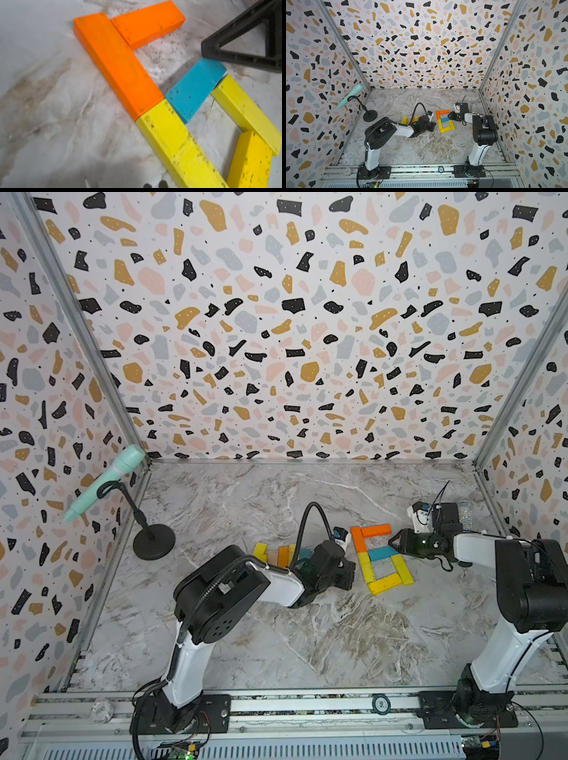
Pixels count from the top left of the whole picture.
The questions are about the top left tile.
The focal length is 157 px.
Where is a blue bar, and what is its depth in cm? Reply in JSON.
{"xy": [194, 88], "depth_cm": 14.6}
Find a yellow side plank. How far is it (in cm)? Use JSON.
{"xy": [248, 112], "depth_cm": 16.4}
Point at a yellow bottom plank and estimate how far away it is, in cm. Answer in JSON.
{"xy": [248, 187], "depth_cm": 12.8}
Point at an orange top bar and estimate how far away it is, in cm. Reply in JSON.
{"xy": [146, 23], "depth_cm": 15.3}
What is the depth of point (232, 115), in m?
0.17
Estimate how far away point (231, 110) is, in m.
0.17
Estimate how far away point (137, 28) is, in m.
0.14
